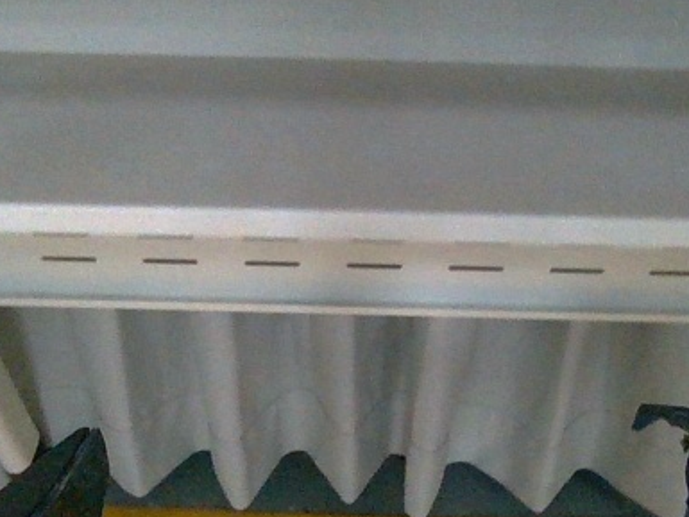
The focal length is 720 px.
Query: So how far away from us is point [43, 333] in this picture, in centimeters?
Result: Point [43, 333] sits about 74.7 centimeters away.
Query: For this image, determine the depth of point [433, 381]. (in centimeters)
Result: About 74.8 centimeters from the camera.
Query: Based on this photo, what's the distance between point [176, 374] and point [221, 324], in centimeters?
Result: Looks like 9.2 centimeters.
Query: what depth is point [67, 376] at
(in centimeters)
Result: Maybe 75.9 centimeters.
